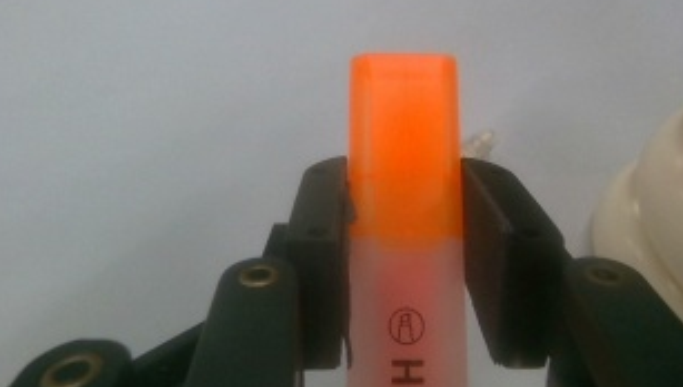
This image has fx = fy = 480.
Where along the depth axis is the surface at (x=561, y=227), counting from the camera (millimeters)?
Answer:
Roughly 208 millimeters.
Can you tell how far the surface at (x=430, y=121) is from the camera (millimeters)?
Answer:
Around 91 millimeters.
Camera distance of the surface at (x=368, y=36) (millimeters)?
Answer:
270 millimeters from the camera.
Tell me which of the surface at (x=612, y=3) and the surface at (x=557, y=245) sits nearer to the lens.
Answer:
the surface at (x=557, y=245)
